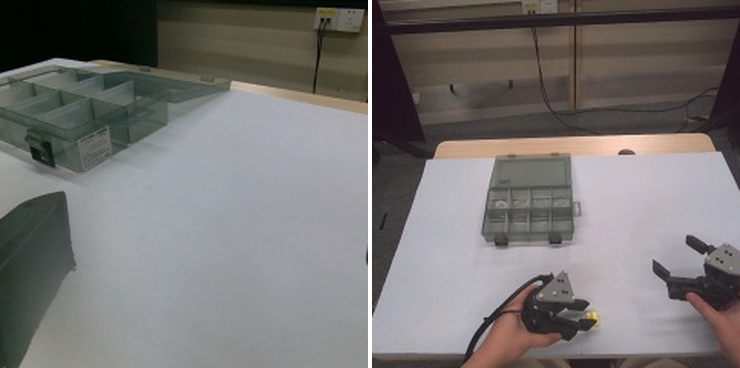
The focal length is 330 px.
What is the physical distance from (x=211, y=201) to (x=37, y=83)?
0.854ft

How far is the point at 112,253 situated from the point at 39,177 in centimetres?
12.0

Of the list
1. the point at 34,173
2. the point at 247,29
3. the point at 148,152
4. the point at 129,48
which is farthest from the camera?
the point at 247,29

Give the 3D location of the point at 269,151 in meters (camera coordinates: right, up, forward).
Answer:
(0.079, 0.030, 0.307)

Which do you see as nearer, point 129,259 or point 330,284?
point 330,284

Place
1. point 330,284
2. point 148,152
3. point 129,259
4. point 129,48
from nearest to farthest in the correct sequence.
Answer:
point 330,284, point 129,259, point 148,152, point 129,48

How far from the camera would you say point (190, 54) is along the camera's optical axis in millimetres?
1671

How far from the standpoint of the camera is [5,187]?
269mm

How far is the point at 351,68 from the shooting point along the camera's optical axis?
4.334 feet

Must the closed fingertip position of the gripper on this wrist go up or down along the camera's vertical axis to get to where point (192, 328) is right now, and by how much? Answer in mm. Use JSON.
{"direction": "down", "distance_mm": 63}

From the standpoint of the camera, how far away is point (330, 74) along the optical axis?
53.99 inches

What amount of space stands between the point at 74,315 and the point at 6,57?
970 mm

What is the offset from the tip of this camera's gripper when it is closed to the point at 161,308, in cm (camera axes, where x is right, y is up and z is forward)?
(-2.2, -5.7, 5.8)

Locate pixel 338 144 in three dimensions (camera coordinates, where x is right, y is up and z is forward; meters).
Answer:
(0.146, 0.037, 0.314)

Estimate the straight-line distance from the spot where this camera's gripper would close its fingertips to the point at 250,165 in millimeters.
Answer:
184

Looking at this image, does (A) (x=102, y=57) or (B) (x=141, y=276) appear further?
(A) (x=102, y=57)

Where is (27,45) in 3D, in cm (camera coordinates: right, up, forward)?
(-45.5, 40.2, 96.5)

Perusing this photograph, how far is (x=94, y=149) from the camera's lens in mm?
283

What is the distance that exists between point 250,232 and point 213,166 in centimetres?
8.7

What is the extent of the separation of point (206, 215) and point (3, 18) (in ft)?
3.112

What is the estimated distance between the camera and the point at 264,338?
6.07 inches

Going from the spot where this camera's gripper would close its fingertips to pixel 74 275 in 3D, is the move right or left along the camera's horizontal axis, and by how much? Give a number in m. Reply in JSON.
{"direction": "left", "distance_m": 0.073}

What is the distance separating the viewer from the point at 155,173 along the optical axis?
0.920 ft

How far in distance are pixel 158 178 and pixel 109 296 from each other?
0.118m

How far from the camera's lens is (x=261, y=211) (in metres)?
0.234

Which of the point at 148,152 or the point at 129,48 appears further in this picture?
the point at 129,48

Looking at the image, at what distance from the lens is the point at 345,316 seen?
0.532ft
